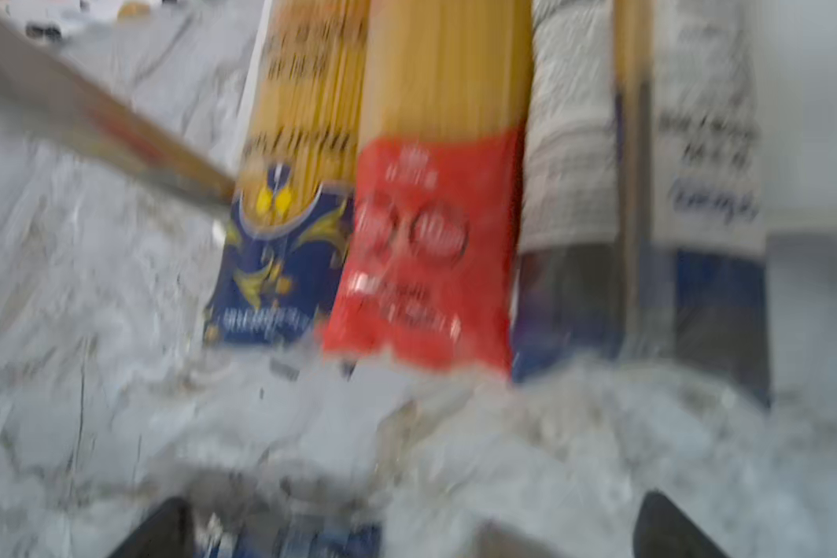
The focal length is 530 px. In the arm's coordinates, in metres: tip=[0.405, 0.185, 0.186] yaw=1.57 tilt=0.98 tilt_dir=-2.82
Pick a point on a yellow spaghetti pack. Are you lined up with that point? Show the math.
Yellow spaghetti pack: at (292, 207)
Where the gripper would land if lowered straight down: (575, 503)
Offset right in the image ≈ -0.089 m
Offset up in the image ≈ 0.110 m
Image right, in the arm's axes = (cos(yaw), sin(yaw)) = (cos(1.57), sin(1.57)) = (0.001, 1.000)
Image up, in the arm's axes = (-sin(yaw), cos(yaw)) = (-1.000, 0.001)
Move = offset right · image right + offset up · image up = -0.089 · (0.001, 1.000) + 0.110 · (-1.000, 0.001) = (-0.110, -0.089) m
Target = tip + move = (0.405, 0.185) + (-0.110, -0.089) = (0.295, 0.096) m
Distance to move = √((-0.110)² + (-0.089)²) = 0.141 m
Lined up (within 0.02 m)? 0.141 ≥ 0.02, so no
